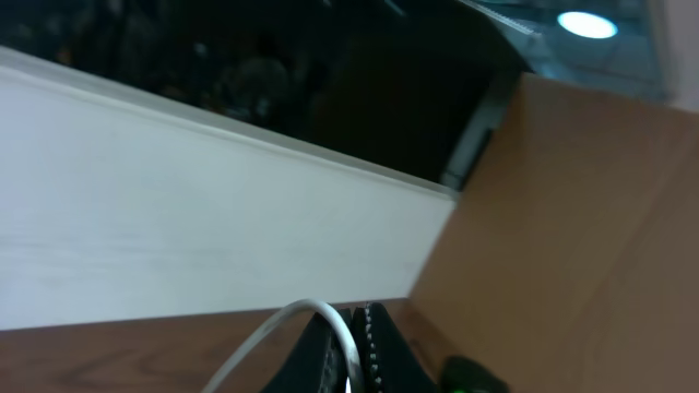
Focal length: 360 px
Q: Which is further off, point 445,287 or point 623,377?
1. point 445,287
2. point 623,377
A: 1
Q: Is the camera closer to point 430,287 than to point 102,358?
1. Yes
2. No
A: 2
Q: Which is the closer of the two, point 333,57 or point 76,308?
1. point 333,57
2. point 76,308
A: 2
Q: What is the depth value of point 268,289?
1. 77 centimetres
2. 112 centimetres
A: 1
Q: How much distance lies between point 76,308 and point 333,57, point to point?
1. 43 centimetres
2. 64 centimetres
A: 2
